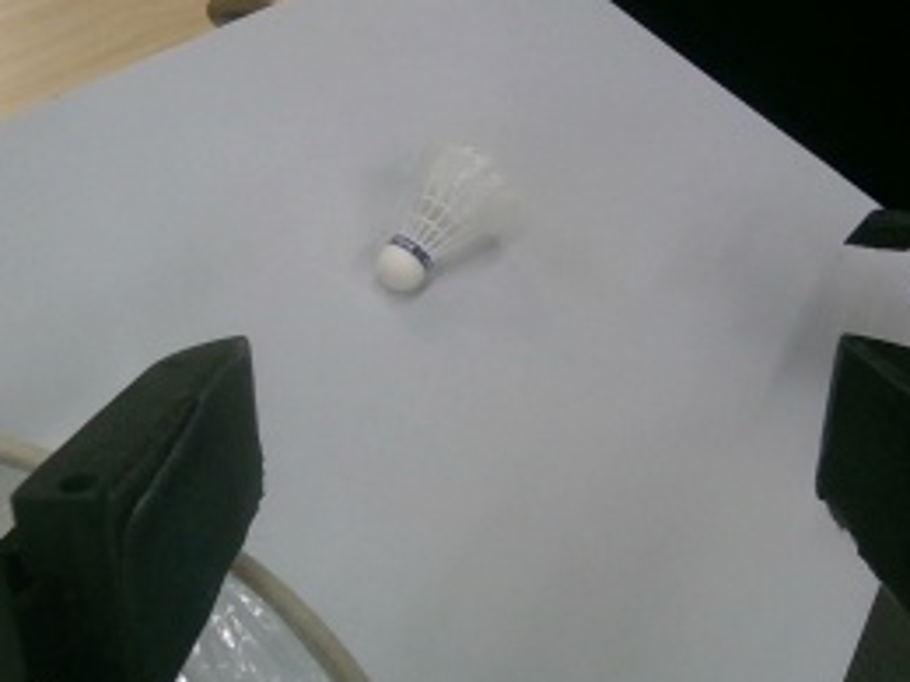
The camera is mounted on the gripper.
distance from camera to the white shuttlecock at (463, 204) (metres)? 0.395 m from the camera.
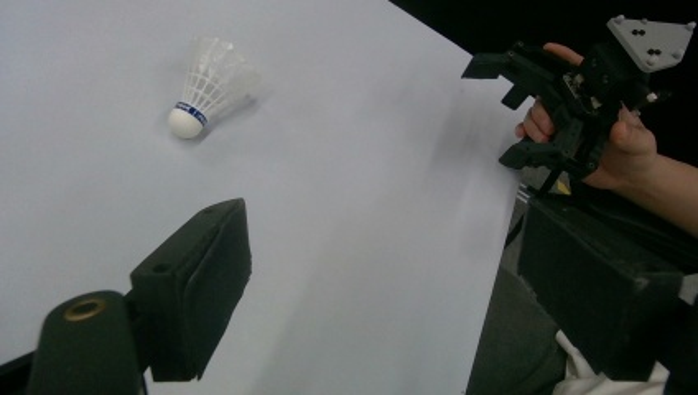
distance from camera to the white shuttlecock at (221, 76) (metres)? 0.285 m from the camera.
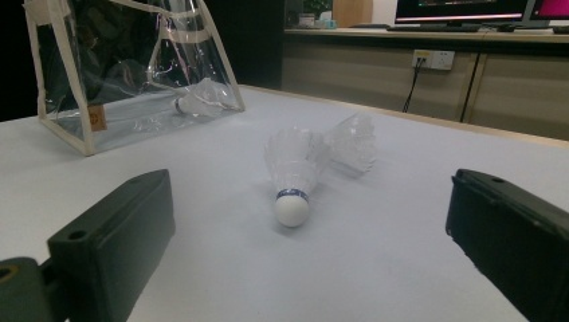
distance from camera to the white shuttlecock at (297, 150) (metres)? 0.255 m from the camera.
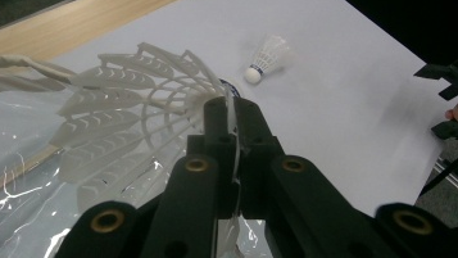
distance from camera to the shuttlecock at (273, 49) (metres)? 0.432 m from the camera.
